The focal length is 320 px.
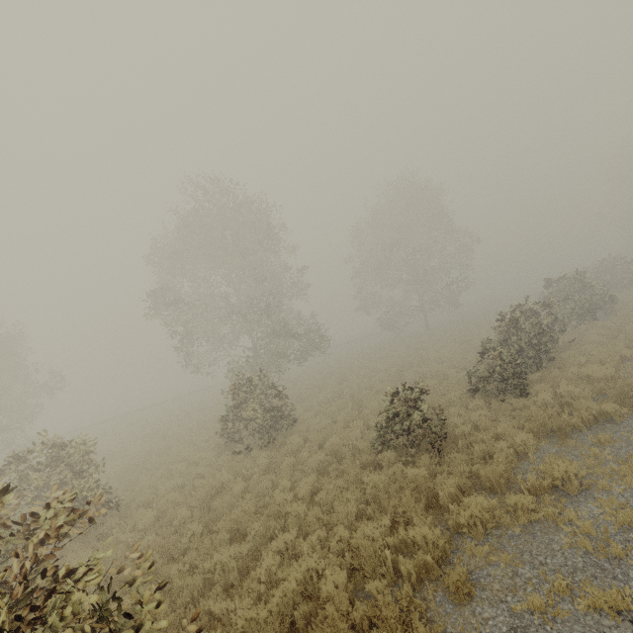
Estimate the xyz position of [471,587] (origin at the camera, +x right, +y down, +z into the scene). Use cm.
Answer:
(236, 412, 482)

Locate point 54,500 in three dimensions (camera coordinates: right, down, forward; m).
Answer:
(-3.76, 2.65, 4.55)

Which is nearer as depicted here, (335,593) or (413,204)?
(335,593)

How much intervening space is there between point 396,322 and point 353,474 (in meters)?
30.8

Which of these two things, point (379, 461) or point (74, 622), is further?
point (379, 461)

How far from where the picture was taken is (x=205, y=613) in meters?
6.00

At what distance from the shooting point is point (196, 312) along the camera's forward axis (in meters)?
23.8

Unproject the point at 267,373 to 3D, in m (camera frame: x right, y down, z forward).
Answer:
(-3.31, 3.84, 21.38)

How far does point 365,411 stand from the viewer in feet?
49.3

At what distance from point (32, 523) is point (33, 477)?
7320 mm

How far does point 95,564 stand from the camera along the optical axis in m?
4.18

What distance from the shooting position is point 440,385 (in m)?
15.0

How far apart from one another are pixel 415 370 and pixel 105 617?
61.9 feet

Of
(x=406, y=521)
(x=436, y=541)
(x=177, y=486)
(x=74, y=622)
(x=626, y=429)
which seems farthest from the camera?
(x=177, y=486)

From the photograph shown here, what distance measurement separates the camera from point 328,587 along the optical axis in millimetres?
5262

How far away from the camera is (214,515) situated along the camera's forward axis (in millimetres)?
8766

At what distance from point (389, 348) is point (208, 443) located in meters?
20.1

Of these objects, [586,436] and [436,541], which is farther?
[586,436]

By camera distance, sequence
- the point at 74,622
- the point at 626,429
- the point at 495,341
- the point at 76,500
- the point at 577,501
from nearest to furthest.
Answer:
the point at 74,622 < the point at 577,501 < the point at 626,429 < the point at 76,500 < the point at 495,341

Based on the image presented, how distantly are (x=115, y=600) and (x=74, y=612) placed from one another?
1.35ft

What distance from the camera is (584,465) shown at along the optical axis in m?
7.09
